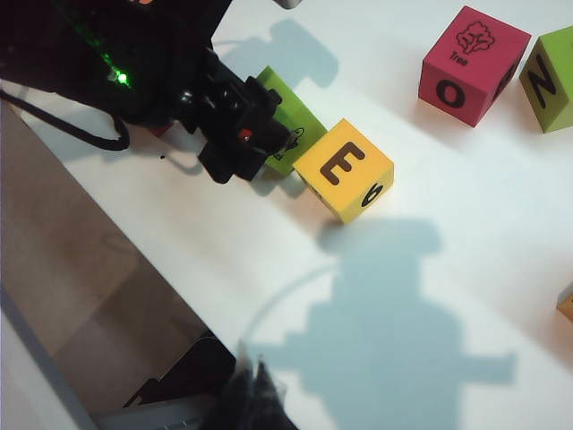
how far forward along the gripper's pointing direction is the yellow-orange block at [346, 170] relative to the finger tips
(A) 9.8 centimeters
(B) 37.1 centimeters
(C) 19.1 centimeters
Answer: C
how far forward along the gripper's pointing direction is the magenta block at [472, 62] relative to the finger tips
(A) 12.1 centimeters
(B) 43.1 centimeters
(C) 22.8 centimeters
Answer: C
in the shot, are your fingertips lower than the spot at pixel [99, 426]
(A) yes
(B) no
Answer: B
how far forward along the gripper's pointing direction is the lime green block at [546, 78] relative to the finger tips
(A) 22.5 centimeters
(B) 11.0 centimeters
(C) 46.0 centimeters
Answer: A
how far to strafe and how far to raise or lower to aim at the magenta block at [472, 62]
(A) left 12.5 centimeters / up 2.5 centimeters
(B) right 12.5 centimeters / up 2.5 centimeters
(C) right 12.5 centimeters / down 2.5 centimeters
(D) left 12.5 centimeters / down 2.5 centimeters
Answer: B
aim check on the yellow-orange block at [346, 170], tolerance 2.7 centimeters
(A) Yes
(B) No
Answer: B
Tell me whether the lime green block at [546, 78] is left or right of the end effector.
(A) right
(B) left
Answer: A
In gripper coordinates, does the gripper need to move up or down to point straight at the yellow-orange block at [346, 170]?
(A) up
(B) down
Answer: B
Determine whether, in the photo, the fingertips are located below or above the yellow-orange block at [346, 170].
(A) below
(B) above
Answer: A
